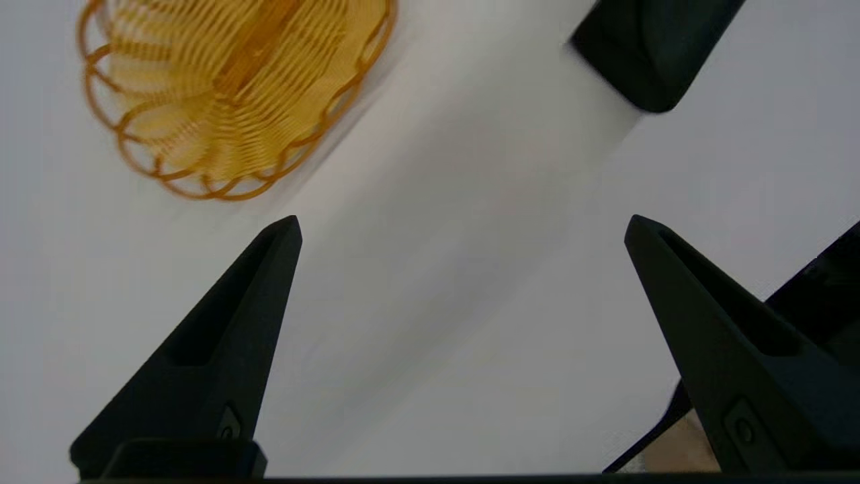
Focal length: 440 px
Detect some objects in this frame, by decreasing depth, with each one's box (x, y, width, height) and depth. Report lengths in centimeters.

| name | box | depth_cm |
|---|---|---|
| black plastic object | [603, 382, 90, 91] | 35.4 |
| yellow wicker basket | [77, 0, 319, 200] | 24.7 |
| black plastic object | [571, 0, 172, 113] | 23.9 |
| black plastic object | [625, 216, 235, 257] | 7.2 |

